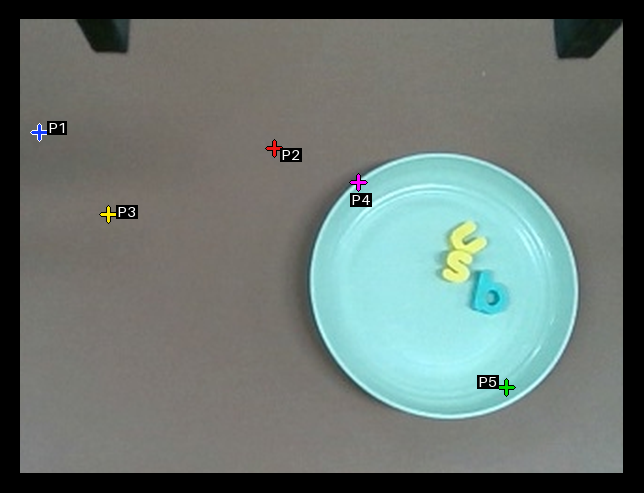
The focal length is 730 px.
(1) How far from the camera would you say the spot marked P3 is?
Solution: about 0.556 metres
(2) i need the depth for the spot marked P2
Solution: about 0.579 metres
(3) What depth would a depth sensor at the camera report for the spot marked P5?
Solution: about 0.530 metres
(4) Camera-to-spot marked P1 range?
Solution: about 0.568 metres
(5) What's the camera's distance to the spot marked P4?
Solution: about 0.549 metres
